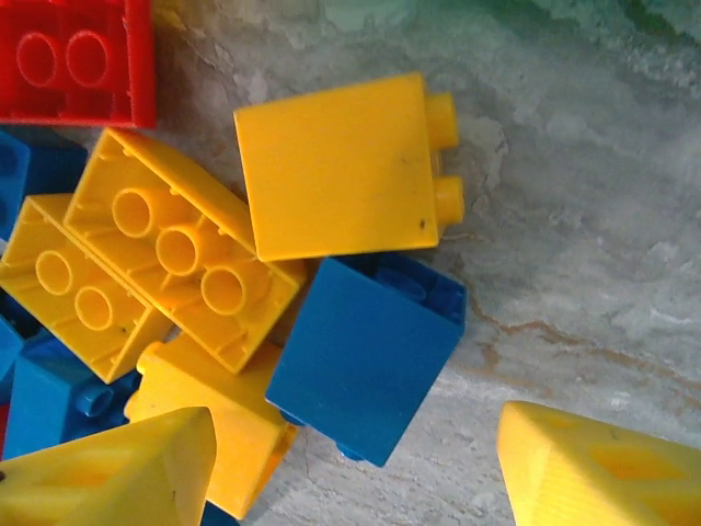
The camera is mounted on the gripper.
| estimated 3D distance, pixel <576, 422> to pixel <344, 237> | 56 millimetres |
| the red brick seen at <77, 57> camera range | 107 millimetres |
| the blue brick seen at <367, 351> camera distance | 91 millimetres |
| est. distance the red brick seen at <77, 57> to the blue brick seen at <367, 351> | 103 millimetres |
